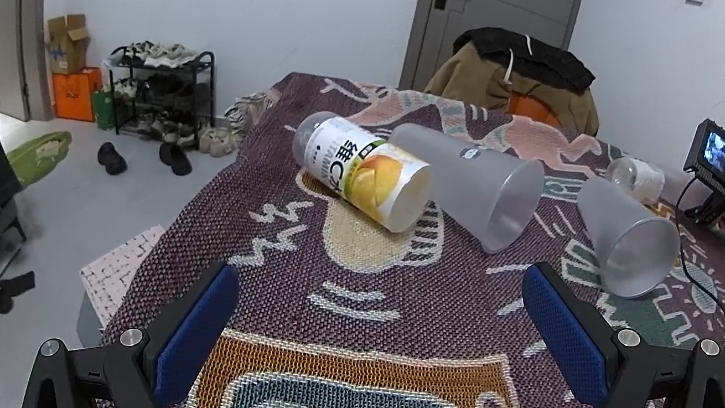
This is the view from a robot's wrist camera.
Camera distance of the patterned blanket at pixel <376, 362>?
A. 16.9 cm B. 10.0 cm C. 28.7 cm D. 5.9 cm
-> A
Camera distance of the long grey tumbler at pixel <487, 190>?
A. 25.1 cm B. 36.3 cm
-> A
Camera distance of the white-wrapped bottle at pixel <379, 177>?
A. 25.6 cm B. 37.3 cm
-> A
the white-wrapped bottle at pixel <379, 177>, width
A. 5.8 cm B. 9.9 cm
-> A
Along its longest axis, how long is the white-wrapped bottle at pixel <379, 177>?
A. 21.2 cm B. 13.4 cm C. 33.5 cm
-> B
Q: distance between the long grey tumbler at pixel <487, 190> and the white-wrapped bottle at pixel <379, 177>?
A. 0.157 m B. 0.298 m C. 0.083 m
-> C
